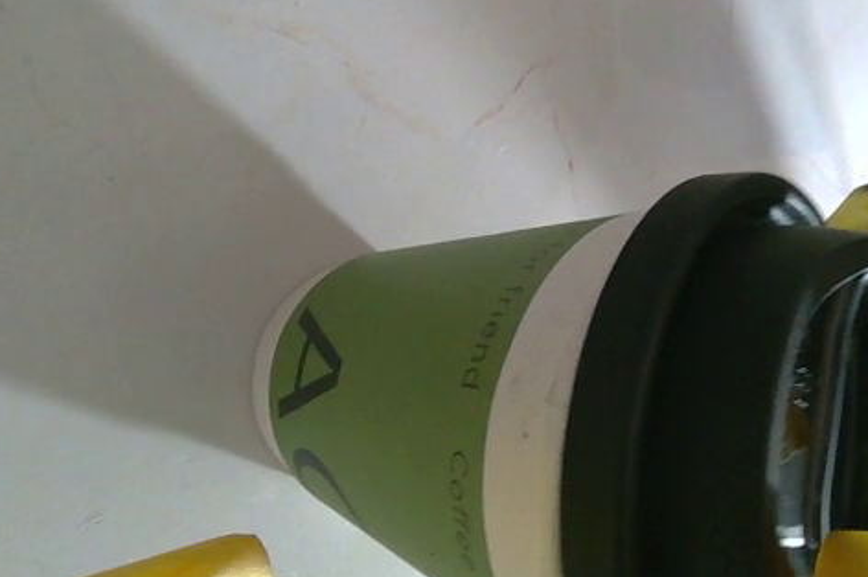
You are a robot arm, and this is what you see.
Prompt: In the camera on the hand, the cup at (440,432) is how much up or down from the gripper center line? Answer in cm.
Response: Just 0.7 cm up.

Prompt: What is the remaining forward travel for the fingers to reach the cup at (440,432)? Answer in cm.
Response: Around 2.0 cm to go.

Prompt: which way to nudge the arm for the cup at (440,432), left or right
Response: Pretty sure it's left.

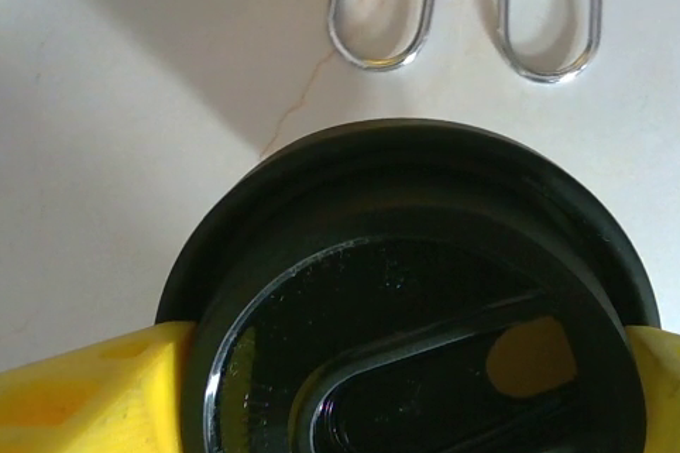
Prompt: In the camera on the hand, the round black lid at (407,311) is how much up or down from the gripper center line? Answer in cm.
Response: Just 1.1 cm up.

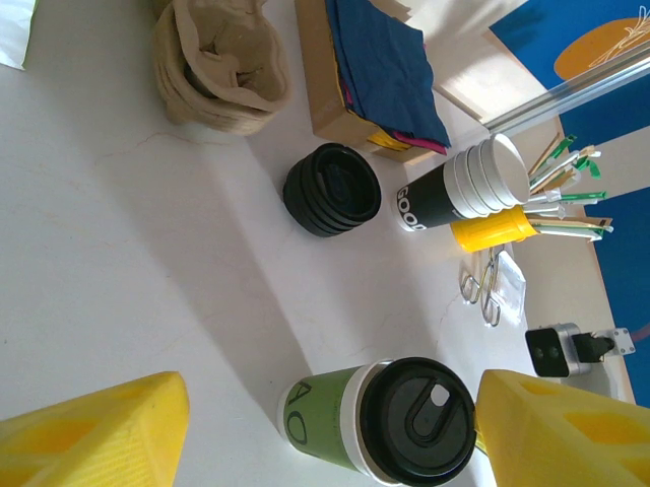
Prompt: In the camera on the hand, the green paper cup at (324,423) is how much up or down from the gripper center line? Answer in cm.
Response: Just 17.8 cm down.

